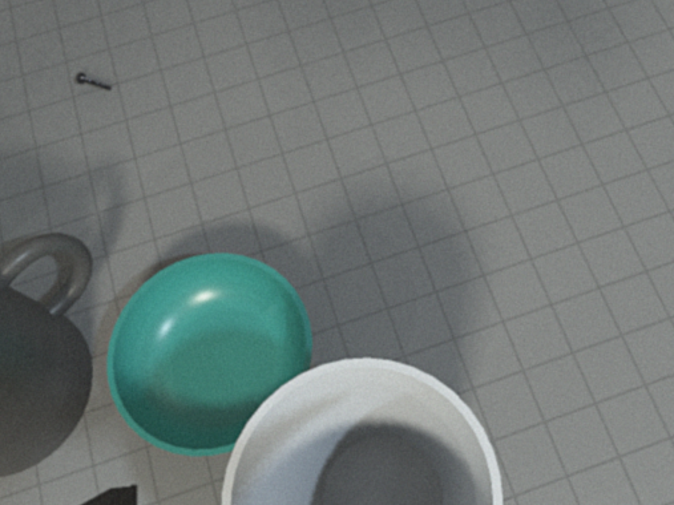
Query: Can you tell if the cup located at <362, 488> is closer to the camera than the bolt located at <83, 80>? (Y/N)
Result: Y
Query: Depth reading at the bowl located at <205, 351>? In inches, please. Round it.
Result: 14 inches
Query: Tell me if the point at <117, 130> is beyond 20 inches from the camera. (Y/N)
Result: N
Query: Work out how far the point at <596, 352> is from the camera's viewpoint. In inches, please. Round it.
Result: 13 inches
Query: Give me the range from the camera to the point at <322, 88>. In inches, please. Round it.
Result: 16 inches
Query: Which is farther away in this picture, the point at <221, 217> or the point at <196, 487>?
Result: the point at <221, 217>
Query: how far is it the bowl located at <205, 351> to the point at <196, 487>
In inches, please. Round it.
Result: 3 inches
